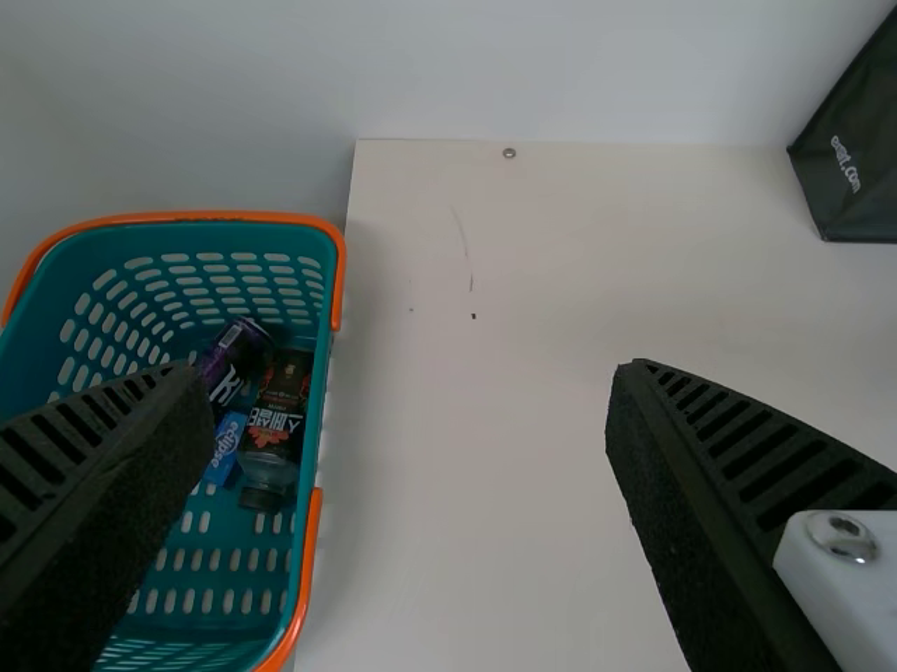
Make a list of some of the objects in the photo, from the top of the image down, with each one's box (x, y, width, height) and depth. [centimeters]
1. black fabric bag: [788, 10, 109, 232]; 52.1 cm
2. teal plastic basket: [0, 211, 345, 461]; 51.9 cm
3. purple can: [196, 318, 79, 102]; 57.4 cm
4. dark plastic bottle: [238, 350, 75, 162]; 51.5 cm
5. blue snack package: [203, 410, 44, 76]; 56.7 cm

